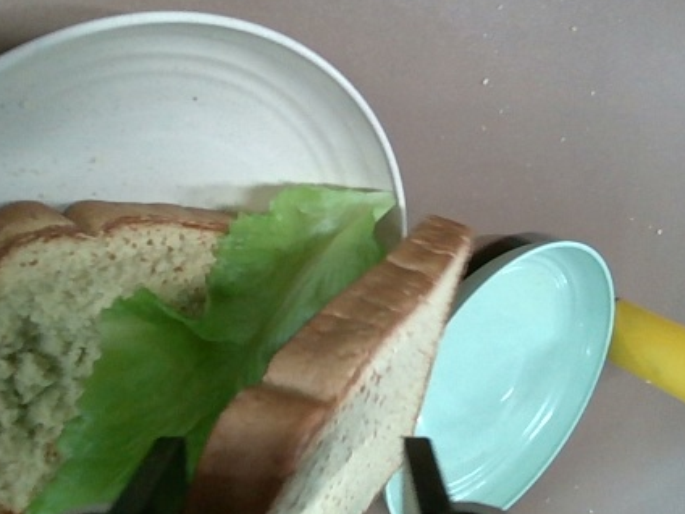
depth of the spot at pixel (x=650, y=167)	17.0 inches.
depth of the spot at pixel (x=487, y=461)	16.8 inches.
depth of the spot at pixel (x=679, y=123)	17.2 inches.
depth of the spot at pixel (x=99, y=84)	7.2 inches.
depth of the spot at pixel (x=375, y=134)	9.4 inches.
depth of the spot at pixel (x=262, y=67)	8.2 inches.
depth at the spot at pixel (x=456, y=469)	16.2 inches.
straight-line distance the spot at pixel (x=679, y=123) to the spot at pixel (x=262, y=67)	13.7 inches.
